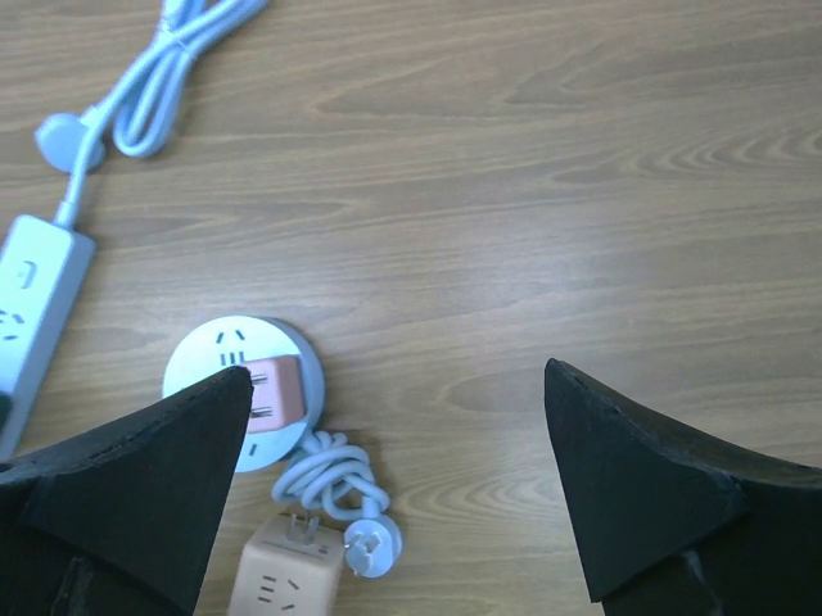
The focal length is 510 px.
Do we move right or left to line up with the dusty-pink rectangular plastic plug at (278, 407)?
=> Left, judging by the image.
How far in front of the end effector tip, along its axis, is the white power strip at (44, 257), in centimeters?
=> 16.3 cm more.
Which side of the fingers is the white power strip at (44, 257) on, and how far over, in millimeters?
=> Estimate: 241 mm to the left.
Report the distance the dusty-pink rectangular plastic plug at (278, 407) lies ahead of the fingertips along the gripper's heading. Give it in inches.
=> The dusty-pink rectangular plastic plug at (278, 407): 2.2 in.
